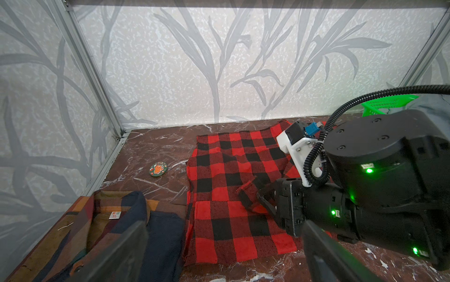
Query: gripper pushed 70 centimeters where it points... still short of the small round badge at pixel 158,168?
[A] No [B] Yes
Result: A
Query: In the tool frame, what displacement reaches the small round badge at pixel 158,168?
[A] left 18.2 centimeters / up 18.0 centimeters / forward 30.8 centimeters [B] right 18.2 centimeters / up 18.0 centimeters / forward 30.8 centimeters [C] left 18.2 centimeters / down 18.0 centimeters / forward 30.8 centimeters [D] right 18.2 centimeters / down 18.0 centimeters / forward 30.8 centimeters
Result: C
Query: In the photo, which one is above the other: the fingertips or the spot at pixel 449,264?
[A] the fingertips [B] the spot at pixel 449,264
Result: A
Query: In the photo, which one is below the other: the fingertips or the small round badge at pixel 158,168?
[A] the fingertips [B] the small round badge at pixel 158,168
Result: A
